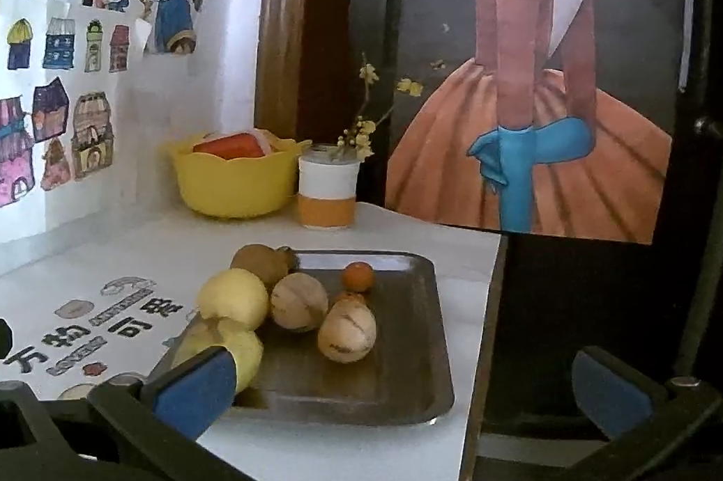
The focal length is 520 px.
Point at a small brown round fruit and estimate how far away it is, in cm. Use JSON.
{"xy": [299, 300], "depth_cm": 40.7}
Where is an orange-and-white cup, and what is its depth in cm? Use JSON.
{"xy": [326, 184], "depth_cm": 68.5}
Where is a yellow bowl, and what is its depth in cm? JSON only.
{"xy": [241, 187], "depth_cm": 66.9}
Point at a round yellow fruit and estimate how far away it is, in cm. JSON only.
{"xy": [233, 294], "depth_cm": 39.2}
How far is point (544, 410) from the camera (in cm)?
121.0
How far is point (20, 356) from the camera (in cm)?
32.0
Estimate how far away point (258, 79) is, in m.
0.820
